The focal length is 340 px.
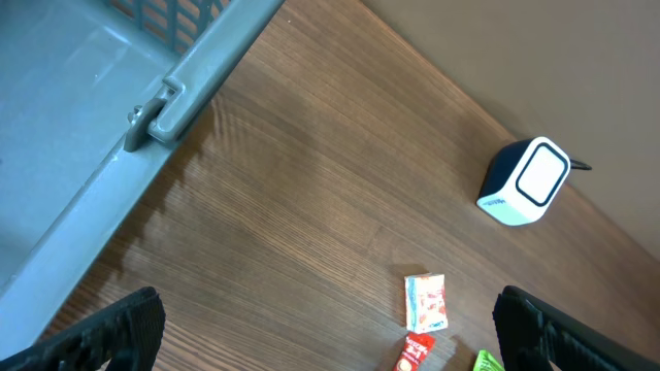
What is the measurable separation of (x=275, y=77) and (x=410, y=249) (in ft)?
0.99

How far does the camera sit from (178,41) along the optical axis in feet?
1.13

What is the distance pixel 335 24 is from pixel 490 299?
48.4cm

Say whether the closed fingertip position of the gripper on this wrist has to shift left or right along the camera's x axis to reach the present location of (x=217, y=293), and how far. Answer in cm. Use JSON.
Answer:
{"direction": "left", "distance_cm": 12.7}

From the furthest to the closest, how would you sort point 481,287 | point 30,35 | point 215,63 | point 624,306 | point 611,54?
point 624,306 > point 481,287 > point 611,54 > point 30,35 > point 215,63

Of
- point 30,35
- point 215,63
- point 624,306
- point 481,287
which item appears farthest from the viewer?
point 624,306

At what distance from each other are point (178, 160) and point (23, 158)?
0.14m

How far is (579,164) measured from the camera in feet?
1.90

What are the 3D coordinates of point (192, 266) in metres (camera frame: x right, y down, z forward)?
(-0.154, 0.088, 0.369)

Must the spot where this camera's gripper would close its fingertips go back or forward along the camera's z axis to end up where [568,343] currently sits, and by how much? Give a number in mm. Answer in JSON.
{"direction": "back", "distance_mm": 29}

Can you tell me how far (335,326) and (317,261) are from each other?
85mm

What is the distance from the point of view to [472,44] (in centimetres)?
48.7

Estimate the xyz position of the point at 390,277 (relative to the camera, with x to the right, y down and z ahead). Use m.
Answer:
(0.082, 0.126, 0.462)

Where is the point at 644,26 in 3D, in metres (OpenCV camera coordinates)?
(0.343, -0.176, 0.365)

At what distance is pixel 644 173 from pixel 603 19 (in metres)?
0.30

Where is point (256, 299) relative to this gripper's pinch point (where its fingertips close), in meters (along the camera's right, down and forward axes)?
(-0.087, 0.098, 0.295)

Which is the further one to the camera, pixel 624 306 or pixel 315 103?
pixel 624 306

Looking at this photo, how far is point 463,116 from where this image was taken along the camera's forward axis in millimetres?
558

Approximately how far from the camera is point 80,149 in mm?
335

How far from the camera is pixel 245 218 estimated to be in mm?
399

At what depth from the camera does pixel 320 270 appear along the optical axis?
42.5cm

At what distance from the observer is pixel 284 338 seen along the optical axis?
39.6 cm

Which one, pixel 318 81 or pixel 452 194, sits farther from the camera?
pixel 452 194

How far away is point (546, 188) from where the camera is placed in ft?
1.65

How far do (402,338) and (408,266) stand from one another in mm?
97

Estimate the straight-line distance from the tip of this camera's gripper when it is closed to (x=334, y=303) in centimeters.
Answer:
35.0

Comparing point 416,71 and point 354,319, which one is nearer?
point 354,319
